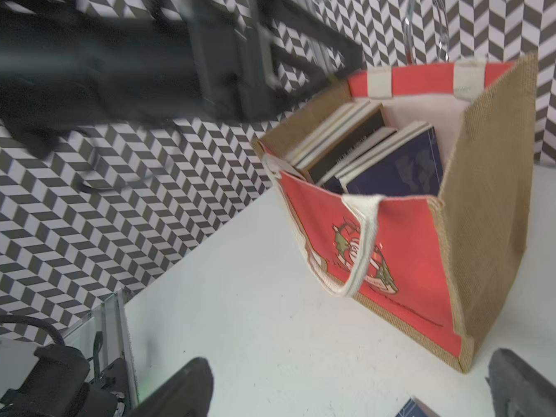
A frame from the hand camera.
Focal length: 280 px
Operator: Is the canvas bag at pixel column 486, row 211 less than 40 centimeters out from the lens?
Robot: Yes
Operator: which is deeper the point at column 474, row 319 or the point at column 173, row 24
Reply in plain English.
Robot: For the point at column 474, row 319 versus the point at column 173, row 24, the deeper object is the point at column 474, row 319.
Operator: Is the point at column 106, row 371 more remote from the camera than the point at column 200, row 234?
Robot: No
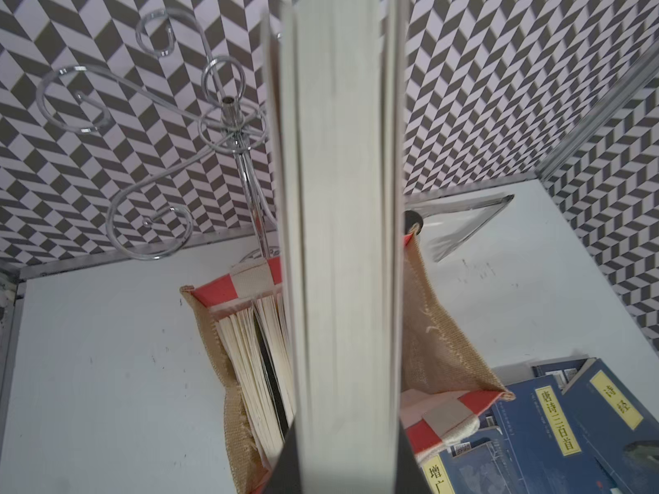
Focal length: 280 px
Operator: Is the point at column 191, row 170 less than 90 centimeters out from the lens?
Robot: Yes
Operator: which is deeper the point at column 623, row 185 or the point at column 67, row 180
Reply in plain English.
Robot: For the point at column 623, row 185 versus the point at column 67, row 180, the deeper object is the point at column 623, row 185.
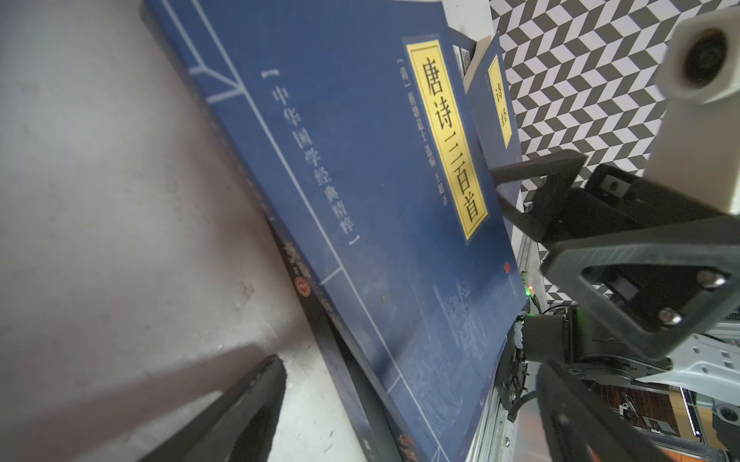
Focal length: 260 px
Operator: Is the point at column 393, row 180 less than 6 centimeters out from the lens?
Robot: No
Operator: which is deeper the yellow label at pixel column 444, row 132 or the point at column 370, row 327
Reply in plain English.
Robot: For the yellow label at pixel column 444, row 132 versus the point at column 370, row 327, the deeper object is the yellow label at pixel column 444, row 132.
